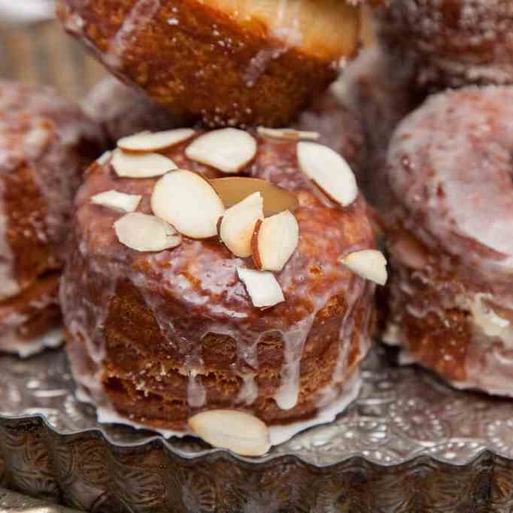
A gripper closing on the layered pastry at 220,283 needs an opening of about 74 mm.
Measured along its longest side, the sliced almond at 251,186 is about 22 mm.
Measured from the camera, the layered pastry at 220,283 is 283 mm away.
